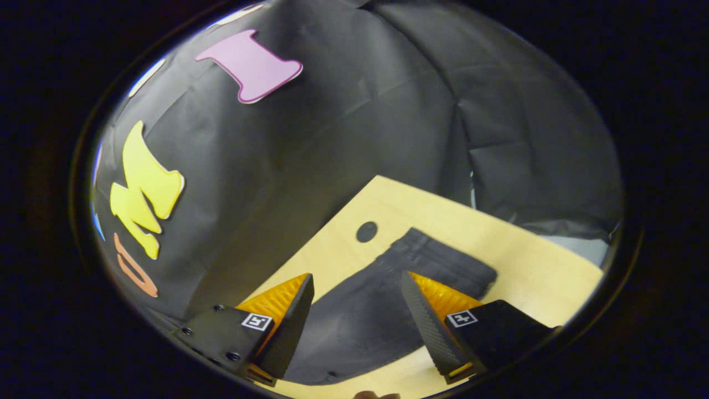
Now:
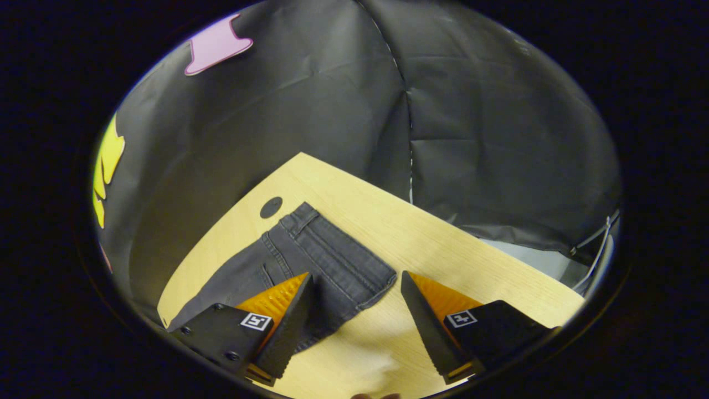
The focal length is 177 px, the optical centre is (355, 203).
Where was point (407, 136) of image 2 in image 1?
[465, 146]
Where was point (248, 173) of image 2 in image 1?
[331, 199]
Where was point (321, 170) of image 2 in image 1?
[411, 194]
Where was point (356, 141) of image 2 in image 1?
[426, 158]
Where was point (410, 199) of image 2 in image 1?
[473, 205]
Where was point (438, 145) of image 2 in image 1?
[493, 151]
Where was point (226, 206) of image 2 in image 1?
[310, 232]
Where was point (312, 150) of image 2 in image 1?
[387, 172]
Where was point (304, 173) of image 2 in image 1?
[393, 197]
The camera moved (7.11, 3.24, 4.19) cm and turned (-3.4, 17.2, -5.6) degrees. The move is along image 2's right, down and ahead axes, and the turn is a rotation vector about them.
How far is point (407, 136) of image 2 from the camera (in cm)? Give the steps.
Match in image 1: (465, 146)
Lens distortion: too large to triangulate
Estimated depth ≈ 58.7 cm
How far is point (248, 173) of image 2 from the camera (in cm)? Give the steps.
Match in image 1: (331, 199)
Lens distortion: too large to triangulate
Estimated depth ≈ 36.7 cm
